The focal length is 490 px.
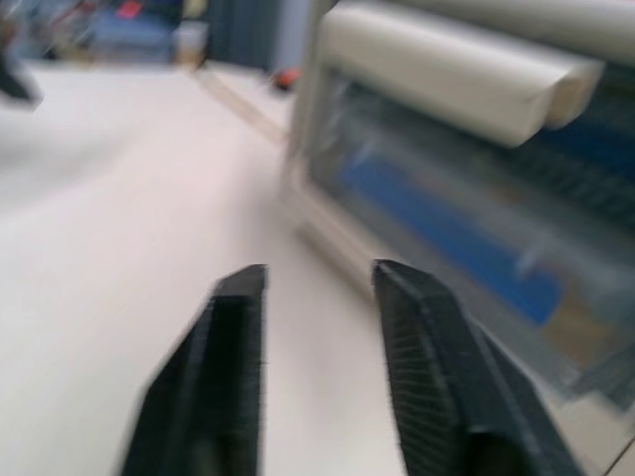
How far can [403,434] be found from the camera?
0.076 meters

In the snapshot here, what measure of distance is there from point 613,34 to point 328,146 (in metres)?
0.199

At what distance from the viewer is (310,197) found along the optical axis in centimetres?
34.3

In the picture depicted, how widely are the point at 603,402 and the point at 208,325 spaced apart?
0.192 m

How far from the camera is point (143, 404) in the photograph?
0.065 metres

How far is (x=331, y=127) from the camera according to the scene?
0.344 m

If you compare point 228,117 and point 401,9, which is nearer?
point 401,9

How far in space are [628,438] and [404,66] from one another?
17.3cm

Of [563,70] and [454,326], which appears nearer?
[454,326]

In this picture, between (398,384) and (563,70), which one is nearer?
(398,384)

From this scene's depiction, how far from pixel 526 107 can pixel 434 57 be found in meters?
0.047

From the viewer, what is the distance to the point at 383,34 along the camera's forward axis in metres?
0.221

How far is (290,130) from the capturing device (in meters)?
0.341

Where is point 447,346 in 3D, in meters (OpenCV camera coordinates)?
(0.017, 0.015, 0.067)

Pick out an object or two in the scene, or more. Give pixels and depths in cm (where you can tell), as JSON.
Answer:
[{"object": "handle", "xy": [454, 65], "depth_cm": 19.1}, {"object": "blue strip", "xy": [444, 233]}]

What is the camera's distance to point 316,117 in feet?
1.098

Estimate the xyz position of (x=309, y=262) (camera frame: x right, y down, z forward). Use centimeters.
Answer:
(-0.6, 1.7, 35.2)

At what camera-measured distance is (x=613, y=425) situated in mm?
195
